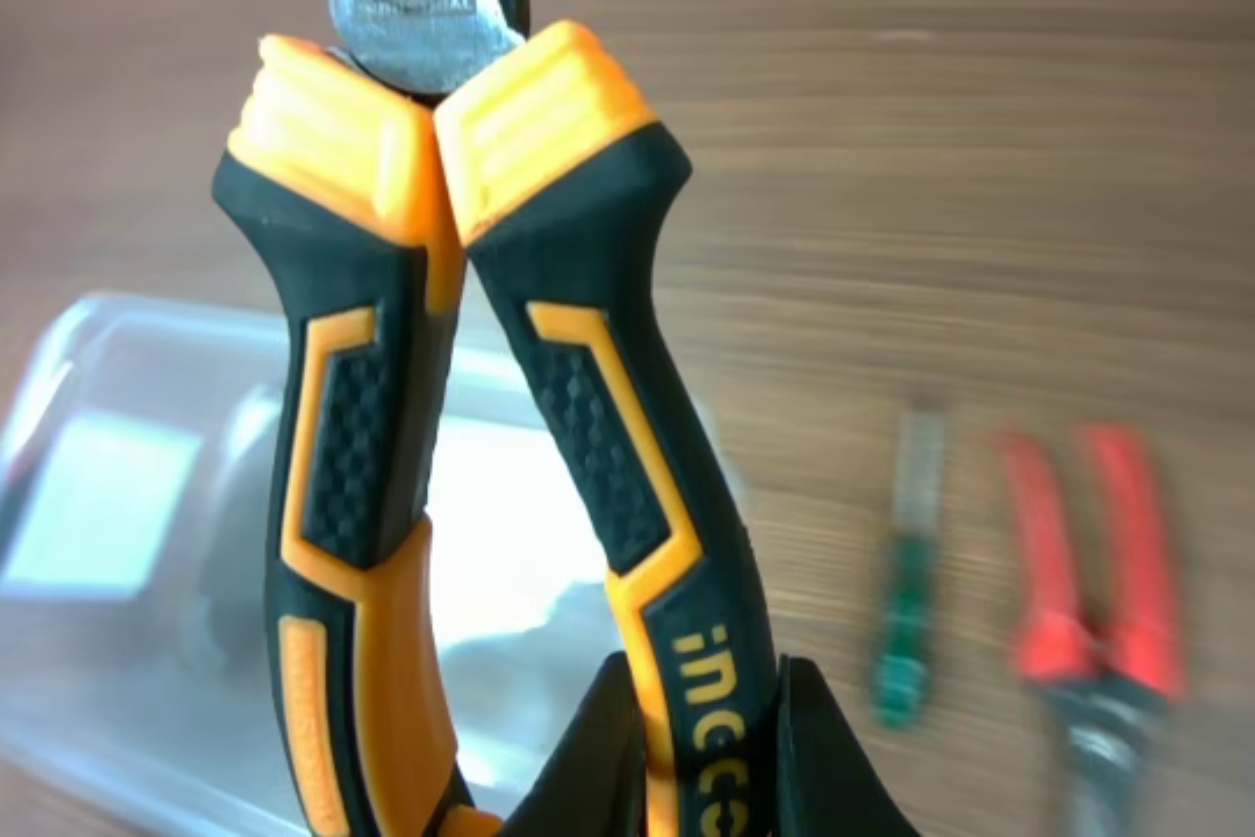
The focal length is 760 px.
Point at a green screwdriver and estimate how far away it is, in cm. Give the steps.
Pixel: (923, 426)
Edges: (898, 727), (922, 407)
Size in the image = sqrt((922 - 898)**2 + (727 - 407)**2) = 321 px
Physical size ~ 13.0 cm
Depth = focal length * physical size / size in the image = 760 * 13.0 / 321 = 30.8 cm
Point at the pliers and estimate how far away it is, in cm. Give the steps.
Pixel: (1105, 677)
Edges: (1019, 640), (1176, 626)
Size in the image = sqrt((1176 - 1019)**2 + (640 - 626)**2) = 158 px
Physical size ~ 5.6 cm
Depth = focal length * physical size / size in the image = 760 * 5.6 / 158 = 26.9 cm
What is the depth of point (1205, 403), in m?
0.29
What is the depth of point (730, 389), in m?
0.35
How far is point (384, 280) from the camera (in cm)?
7.7
